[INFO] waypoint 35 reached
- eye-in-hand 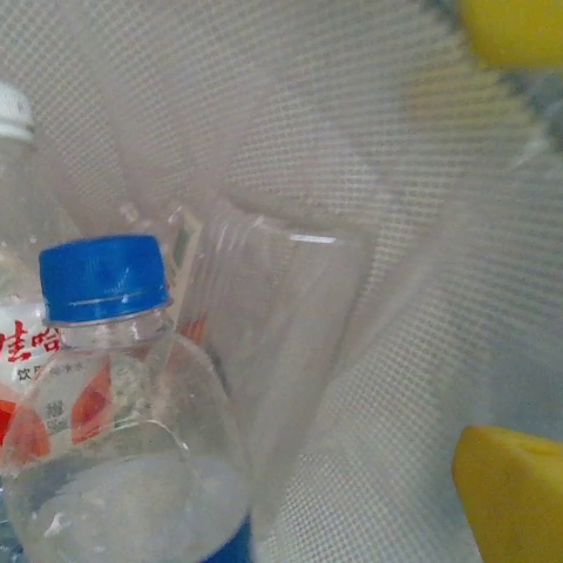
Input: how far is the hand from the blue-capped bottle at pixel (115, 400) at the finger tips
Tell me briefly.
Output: 2.8 centimeters away.
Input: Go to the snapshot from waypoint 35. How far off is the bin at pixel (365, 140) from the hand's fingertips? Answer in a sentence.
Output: The gap is 10.5 centimeters.
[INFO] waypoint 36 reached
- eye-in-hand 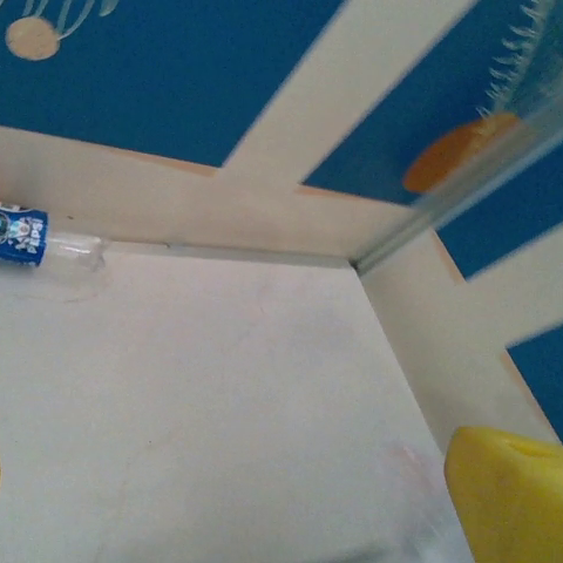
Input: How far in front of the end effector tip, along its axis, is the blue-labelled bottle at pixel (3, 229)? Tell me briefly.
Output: 33.6 centimeters in the pointing direction.
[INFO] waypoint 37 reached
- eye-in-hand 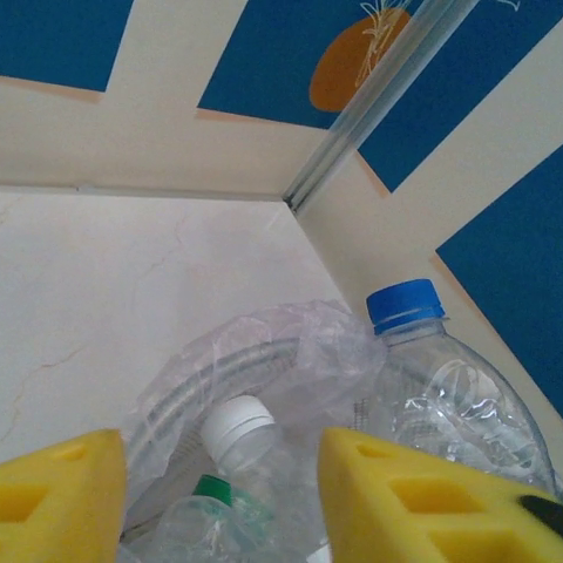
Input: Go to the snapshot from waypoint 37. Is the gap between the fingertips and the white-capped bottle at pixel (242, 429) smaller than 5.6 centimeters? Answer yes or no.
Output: no
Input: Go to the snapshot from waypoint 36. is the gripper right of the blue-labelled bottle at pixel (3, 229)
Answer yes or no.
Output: yes
